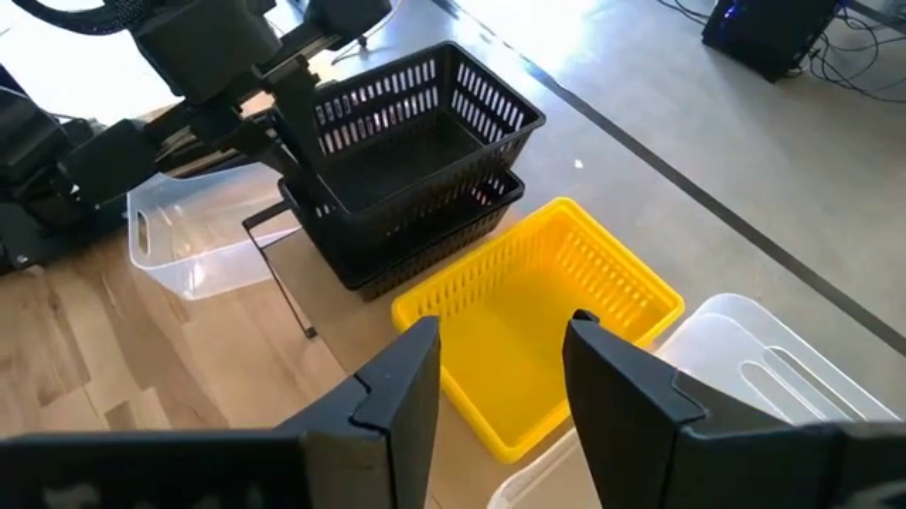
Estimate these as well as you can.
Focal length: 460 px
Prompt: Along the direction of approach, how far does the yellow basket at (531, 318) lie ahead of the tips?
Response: 216 mm.

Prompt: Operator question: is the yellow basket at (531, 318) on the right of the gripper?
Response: Yes.

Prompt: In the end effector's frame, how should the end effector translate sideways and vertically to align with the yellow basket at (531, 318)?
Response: Right: 43 mm; down: 111 mm.

